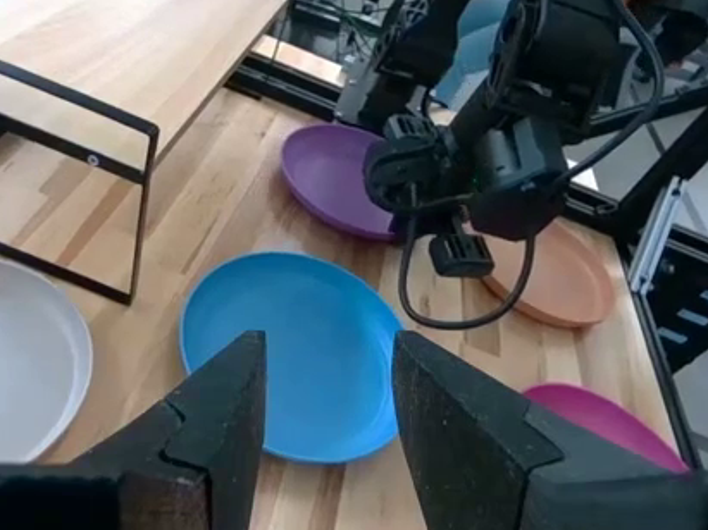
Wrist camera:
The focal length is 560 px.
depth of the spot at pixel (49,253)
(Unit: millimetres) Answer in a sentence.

The spot at pixel (49,253) appears at a camera distance of 446 mm.

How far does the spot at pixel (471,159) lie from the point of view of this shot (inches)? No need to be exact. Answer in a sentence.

From the lens, the spot at pixel (471,159) is about 19 in away.

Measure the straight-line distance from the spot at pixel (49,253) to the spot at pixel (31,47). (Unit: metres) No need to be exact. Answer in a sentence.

The segment joining the spot at pixel (49,253) and the spot at pixel (31,47) has a length of 0.17 m.

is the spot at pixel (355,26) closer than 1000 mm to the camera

No

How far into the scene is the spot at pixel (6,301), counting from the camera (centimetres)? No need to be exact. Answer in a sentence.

The depth of the spot at pixel (6,301) is 40 cm.

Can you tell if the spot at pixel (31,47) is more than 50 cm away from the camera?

No

